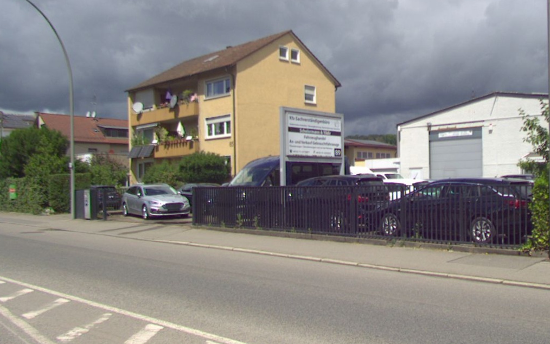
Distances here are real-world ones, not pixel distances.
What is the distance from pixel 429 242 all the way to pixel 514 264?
120 inches

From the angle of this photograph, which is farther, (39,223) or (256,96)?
(256,96)

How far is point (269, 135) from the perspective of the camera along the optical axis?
38.8 meters

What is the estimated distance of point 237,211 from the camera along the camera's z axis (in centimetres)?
1687

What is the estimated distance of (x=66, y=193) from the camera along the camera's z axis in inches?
1186

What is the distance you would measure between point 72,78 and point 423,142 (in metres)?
21.5

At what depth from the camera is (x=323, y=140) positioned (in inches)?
682

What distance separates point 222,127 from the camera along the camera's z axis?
41504 mm

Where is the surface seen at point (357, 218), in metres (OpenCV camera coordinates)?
(2.10, 1.12, 13.43)

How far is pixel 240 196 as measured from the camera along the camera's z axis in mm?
16908

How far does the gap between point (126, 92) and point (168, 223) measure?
1093 inches

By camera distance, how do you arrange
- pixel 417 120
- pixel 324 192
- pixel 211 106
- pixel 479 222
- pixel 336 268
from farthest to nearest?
pixel 211 106
pixel 417 120
pixel 324 192
pixel 479 222
pixel 336 268

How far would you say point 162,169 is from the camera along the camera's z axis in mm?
39378

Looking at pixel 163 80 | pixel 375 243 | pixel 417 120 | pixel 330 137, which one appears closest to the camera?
pixel 375 243

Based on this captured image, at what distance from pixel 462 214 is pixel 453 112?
80.6ft

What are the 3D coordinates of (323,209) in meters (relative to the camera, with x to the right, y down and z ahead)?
(1.30, 0.94, 14.18)

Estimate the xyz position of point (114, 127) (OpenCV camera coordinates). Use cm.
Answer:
(-2119, -585, 7688)

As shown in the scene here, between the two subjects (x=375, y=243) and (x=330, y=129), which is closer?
(x=375, y=243)

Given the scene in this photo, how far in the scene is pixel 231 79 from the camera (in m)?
37.5

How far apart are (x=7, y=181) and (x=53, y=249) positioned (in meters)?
21.5

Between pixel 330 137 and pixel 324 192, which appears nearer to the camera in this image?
pixel 324 192

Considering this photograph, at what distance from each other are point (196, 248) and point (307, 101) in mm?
31804

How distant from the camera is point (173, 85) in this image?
4323 cm
